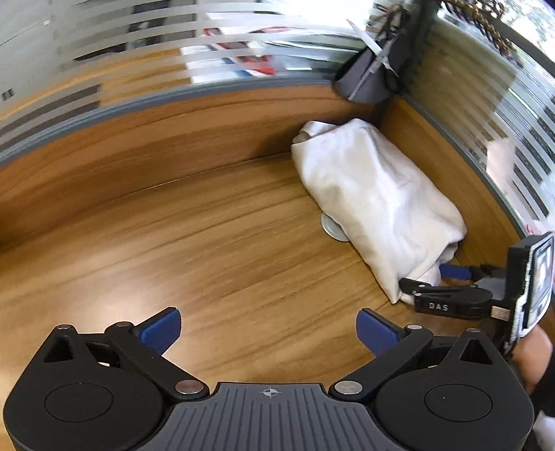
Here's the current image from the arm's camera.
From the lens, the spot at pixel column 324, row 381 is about 0.244 m away.
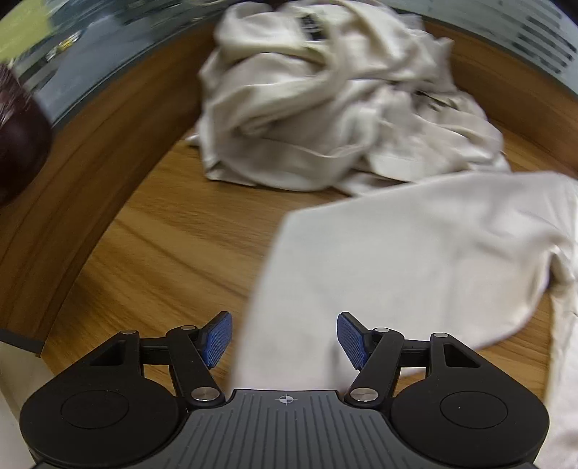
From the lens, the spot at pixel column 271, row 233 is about 0.220 m away.
